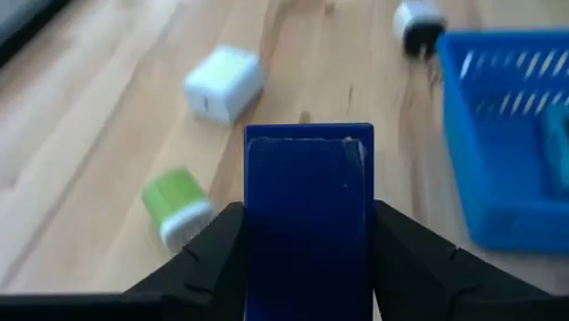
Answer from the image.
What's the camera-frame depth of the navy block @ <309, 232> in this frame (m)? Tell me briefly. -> The depth of the navy block @ <309, 232> is 0.094 metres.
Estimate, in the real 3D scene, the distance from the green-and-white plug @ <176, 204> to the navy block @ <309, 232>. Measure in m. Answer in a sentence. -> The vector from the green-and-white plug @ <176, 204> to the navy block @ <309, 232> has a length of 0.105 metres.
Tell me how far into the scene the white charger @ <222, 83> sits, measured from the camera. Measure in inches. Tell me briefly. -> The white charger @ <222, 83> sits 9.3 inches from the camera.
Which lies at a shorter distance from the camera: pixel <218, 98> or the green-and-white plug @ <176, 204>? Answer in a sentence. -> From the camera's viewpoint, the closer of pixel <218, 98> and the green-and-white plug @ <176, 204> is the green-and-white plug @ <176, 204>.
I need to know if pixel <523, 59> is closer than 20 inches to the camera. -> Yes.
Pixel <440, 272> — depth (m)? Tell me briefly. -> Pixel <440, 272> is at a depth of 0.067 metres.
